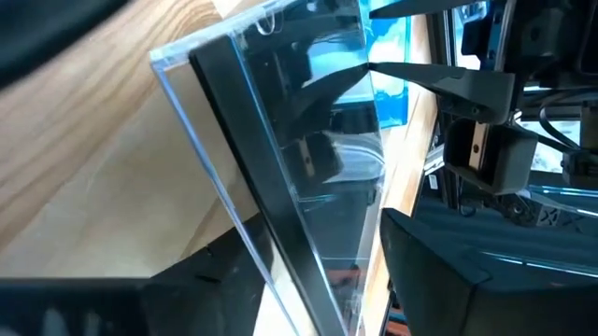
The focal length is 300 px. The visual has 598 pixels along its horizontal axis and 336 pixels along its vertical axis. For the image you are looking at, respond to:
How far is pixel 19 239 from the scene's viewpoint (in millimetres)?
72

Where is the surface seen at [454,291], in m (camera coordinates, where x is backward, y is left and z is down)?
(-0.063, -0.032, 0.025)

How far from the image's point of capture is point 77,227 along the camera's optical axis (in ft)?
0.267

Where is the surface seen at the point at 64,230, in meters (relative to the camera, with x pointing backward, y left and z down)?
(-0.079, 0.062, 0.016)

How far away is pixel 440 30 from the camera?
15.96 inches

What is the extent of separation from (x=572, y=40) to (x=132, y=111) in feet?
0.705

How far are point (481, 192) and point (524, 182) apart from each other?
495 millimetres

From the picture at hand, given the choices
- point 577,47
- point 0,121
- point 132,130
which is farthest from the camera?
point 577,47

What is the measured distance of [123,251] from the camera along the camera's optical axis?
0.304 feet

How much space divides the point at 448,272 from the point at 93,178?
94 millimetres

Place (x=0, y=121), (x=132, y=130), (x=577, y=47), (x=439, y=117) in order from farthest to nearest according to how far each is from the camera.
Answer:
(x=439, y=117) > (x=577, y=47) > (x=132, y=130) > (x=0, y=121)

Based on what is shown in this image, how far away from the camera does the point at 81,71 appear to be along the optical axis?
80mm

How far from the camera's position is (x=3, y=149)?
68 mm

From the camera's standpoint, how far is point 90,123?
8.3 cm

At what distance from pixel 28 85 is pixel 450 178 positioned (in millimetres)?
656

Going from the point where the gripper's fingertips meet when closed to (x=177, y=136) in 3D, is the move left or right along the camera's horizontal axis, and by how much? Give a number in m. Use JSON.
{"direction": "left", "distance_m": 0.054}

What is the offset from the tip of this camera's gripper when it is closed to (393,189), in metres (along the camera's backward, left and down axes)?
(-0.217, -0.090, 0.001)

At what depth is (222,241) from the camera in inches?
3.08

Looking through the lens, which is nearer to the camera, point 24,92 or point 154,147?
point 24,92

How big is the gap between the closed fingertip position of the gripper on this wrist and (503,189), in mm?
143

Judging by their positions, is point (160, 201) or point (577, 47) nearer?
point (160, 201)

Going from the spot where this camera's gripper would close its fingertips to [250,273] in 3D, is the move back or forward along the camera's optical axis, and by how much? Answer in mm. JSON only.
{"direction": "back", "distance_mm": 31}

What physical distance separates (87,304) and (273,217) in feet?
0.219

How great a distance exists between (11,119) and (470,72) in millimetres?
201

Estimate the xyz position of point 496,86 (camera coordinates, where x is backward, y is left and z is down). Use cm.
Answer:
(-16.9, -11.0, -4.8)

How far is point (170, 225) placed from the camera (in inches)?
4.16

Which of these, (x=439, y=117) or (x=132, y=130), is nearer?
(x=132, y=130)
